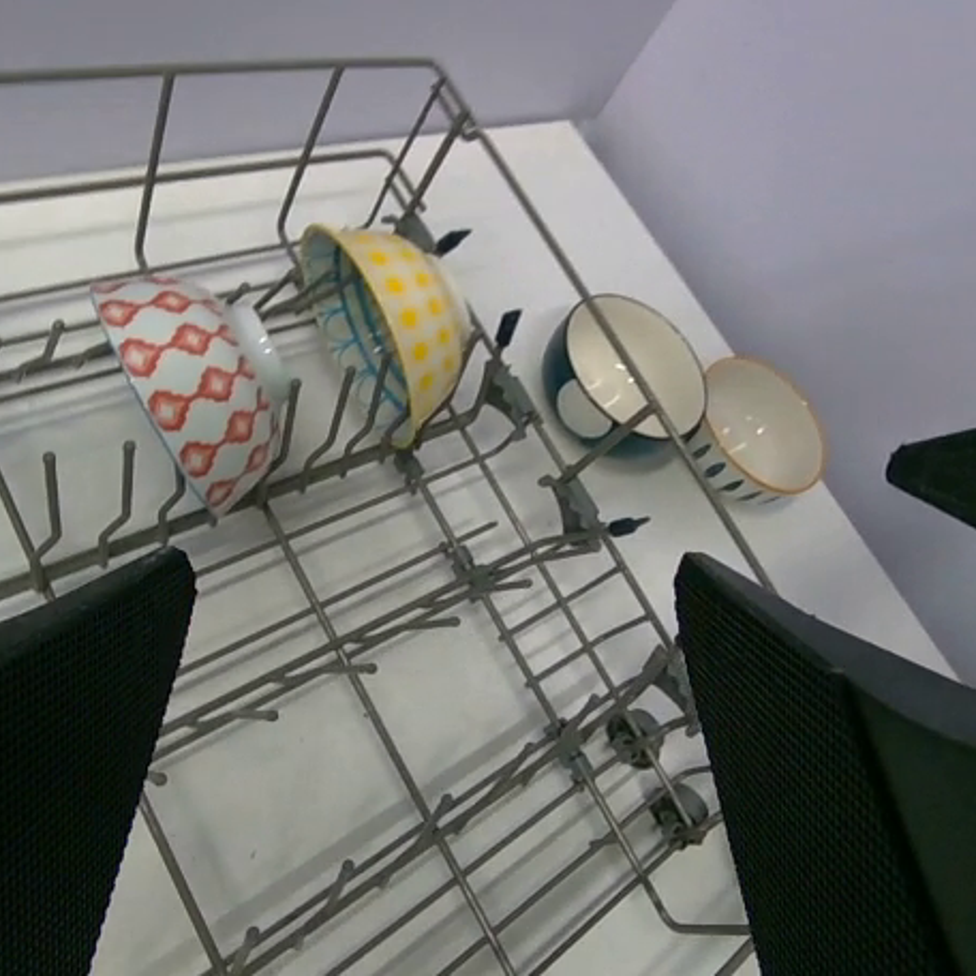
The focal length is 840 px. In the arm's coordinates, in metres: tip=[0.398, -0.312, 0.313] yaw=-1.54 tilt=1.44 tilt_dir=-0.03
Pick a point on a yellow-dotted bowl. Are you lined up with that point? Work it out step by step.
Yellow-dotted bowl: at (392, 302)
Spot straight below the gripper: (178, 812)
Gap right in the image: about 0.035 m
Gap up in the image: about 0.198 m
Image right, in the arm's axes = (cos(yaw), sin(yaw)) = (cos(-1.54), sin(-1.54)) = (0.031, -1.000)
Image up, in the arm's axes = (-sin(yaw), cos(yaw)) = (1.000, 0.031)
Move = gap right * image right + gap up * image up = 0.035 * (0.031, -1.000) + 0.198 * (1.000, 0.031) = (0.199, -0.029) m
Target = tip + move = (0.398, -0.312) + (0.199, -0.029) = (0.597, -0.341) m
Length of the move = sqrt(0.199^2 + (-0.029)^2) = 0.201 m
Lined up (within 0.02 m)? 0.201 >= 0.02, so no
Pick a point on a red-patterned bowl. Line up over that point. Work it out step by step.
Red-patterned bowl: at (206, 375)
Spot straight below the gripper: (178, 812)
Gap right in the image: about -0.036 m (measured in the arm's xy plane; from this camera angle, the point appears right of the landing spot)
Gap up in the image: about 0.144 m
Image right, in the arm's axes = (cos(yaw), sin(yaw)) = (cos(-1.54), sin(-1.54)) = (0.031, -1.000)
Image up, in the arm's axes = (-sin(yaw), cos(yaw)) = (1.000, 0.031)
Move = gap right * image right + gap up * image up = -0.036 * (0.031, -1.000) + 0.144 * (1.000, 0.031) = (0.143, 0.040) m
Target = tip + move = (0.398, -0.312) + (0.143, 0.040) = (0.541, -0.272) m
Length of the move = sqrt(0.143^2 + 0.040^2) = 0.148 m
Lined up before moving (within 0.02 m)? 0.148 >= 0.02, so no
